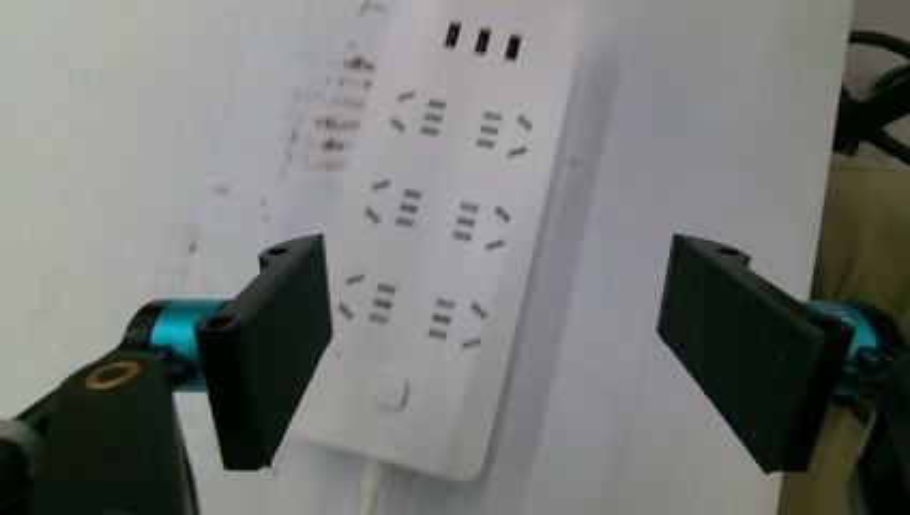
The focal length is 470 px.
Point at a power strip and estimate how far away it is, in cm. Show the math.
Pixel: (430, 241)
Opposite edges: (345, 203), (533, 247)
Span in pixels = √((533 - 345)² + (247 - 203)²) = 193 px
Real span ≈ 8.2 cm
Depth = focal length · real span / span in pixels = 470 · 8.2 / 193 = 20.0 cm
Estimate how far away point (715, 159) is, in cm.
22.7
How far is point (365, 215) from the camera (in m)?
0.200
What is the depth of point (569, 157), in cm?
23.0
